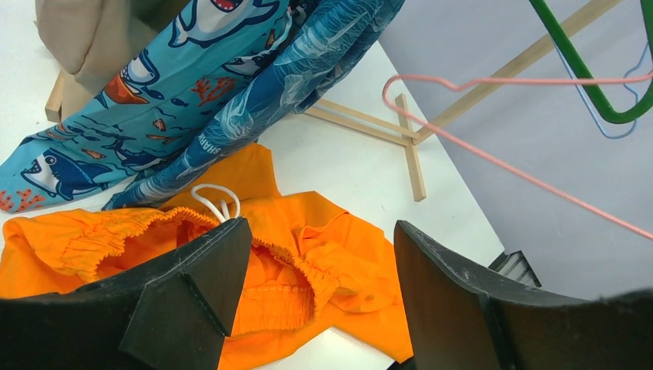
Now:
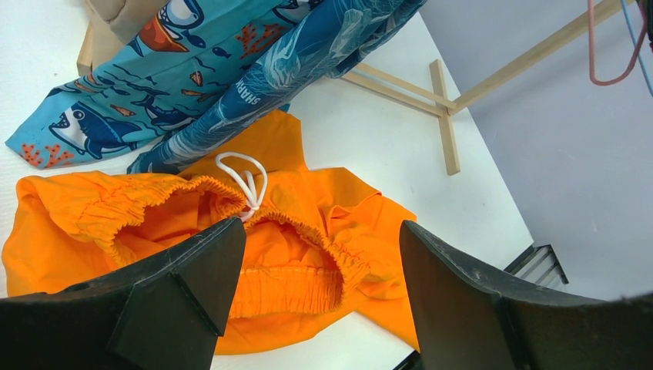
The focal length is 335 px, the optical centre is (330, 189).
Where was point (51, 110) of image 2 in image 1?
[23, 157]
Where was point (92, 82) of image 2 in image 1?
[62, 131]
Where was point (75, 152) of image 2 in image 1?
[47, 195]
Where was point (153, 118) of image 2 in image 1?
[123, 159]
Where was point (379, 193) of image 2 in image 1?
[346, 212]
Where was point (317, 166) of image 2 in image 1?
[288, 192]
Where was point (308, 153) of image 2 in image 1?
[279, 181]
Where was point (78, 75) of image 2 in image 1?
[48, 123]
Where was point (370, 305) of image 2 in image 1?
[346, 319]
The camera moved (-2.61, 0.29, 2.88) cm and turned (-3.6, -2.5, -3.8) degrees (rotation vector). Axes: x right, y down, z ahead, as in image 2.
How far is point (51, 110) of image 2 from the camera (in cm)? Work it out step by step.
Match in image 1: (23, 157)
Lens distortion: small
Without the rotation = (23, 157) rotated by (3.6, 2.5, 3.8) degrees = (49, 118)
Shift in y = 118 - 110 = 8 px, too small to triangulate
Depth by eye ≈ 31.3 cm
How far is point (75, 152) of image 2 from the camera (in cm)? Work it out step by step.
Match in image 1: (47, 195)
Lens distortion: small
Without the rotation = (47, 195) rotated by (3.6, 2.5, 3.8) degrees = (71, 156)
Shift in x = 71 - 75 = -4 px, too small to triangulate
Depth by eye ≈ 32.6 cm
